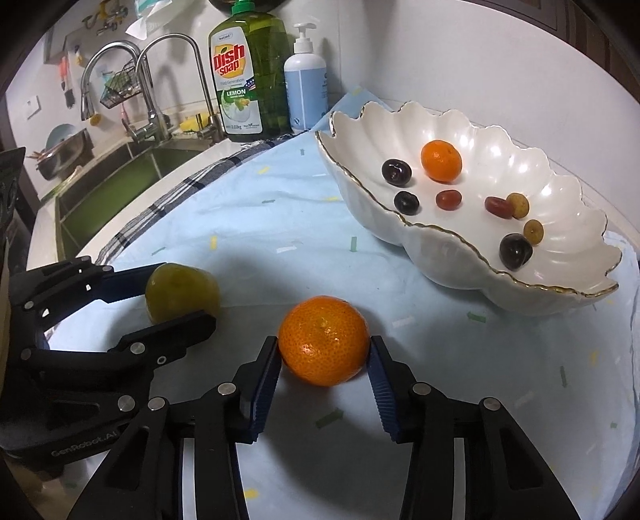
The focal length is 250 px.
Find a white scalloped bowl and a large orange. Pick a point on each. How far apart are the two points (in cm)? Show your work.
White scalloped bowl: at (452, 248), depth ~ 8.9 cm
Large orange: at (323, 336), depth ~ 10.4 cm
Offset in the image plane ~ 6.4 cm
Depth offset = 10.4 - 8.9 = 1.5 cm
Distance = sqrt(offset in the image plane**2 + depth offset**2) = sqrt(6.4**2 + 1.5**2) = 6.6 cm
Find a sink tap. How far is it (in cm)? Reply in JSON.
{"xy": [156, 127], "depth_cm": 45.2}
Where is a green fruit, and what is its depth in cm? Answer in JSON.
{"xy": [179, 289], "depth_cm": 11.4}
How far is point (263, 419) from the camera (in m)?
0.076
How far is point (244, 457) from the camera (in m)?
0.095
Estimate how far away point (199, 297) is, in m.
0.120
